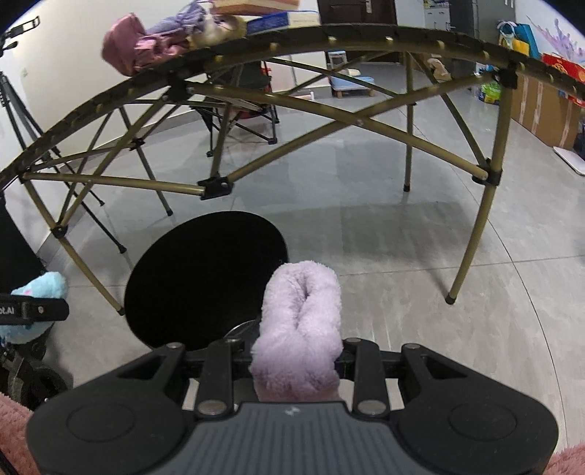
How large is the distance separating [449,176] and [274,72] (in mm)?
1377

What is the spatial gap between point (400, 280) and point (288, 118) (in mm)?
1240

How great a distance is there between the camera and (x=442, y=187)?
78.7 centimetres

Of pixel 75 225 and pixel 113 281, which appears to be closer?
pixel 113 281

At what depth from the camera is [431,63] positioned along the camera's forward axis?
214.5 centimetres

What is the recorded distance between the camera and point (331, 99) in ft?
5.338

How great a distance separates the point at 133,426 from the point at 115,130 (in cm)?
255.7

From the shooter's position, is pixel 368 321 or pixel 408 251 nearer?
pixel 368 321

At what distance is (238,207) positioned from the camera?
862 millimetres

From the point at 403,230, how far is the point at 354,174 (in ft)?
1.052

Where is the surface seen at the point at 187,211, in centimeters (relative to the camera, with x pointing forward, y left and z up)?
(90.3, 38.1, 18.6)

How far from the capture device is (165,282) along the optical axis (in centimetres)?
38.0

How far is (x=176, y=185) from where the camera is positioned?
346 mm

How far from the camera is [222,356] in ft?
0.276

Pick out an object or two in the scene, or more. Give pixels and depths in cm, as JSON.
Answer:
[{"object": "lilac fluffy roll", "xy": [300, 329], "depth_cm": 10.5}]

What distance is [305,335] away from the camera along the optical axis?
0.100m

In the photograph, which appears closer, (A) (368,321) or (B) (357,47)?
(B) (357,47)

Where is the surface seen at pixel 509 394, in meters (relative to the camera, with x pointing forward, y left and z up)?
(0.049, -0.058, -0.035)
